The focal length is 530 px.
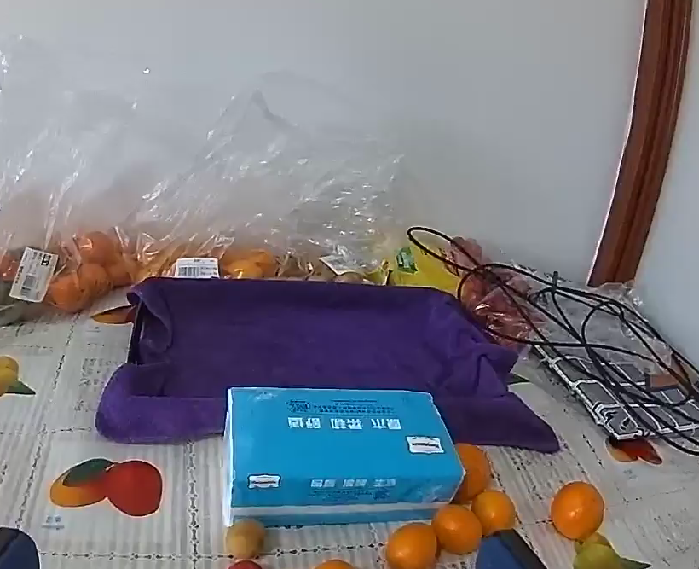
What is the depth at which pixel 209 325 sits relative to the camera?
52.6 cm

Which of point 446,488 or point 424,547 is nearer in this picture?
point 424,547

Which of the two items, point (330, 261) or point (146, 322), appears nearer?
point (146, 322)

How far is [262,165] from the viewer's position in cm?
55.8

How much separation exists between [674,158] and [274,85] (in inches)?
24.78

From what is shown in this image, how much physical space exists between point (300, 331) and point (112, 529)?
29.5 cm

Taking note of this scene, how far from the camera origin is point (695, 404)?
21.74 inches

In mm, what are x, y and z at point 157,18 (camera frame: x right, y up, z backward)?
(-204, 321, -528)

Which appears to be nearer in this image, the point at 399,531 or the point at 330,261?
the point at 399,531

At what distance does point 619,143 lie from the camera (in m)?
0.76

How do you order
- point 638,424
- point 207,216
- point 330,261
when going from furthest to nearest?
point 330,261 > point 207,216 > point 638,424

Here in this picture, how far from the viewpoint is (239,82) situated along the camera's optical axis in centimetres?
58.8

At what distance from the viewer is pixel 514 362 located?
1.686 ft

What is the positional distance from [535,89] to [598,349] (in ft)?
1.20

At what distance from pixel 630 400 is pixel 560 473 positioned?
6.47 inches

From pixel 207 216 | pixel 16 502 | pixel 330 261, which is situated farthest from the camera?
pixel 330 261

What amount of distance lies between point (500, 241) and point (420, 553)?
0.57 meters

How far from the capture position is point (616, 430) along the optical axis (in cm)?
46.2

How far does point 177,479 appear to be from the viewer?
33.8cm

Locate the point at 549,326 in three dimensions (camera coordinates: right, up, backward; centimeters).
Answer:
(24.1, -4.1, -59.9)

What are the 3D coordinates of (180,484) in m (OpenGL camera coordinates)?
(-0.118, -0.139, -0.335)

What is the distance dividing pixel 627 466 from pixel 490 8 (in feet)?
1.86

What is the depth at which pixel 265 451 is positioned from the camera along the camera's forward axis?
303mm
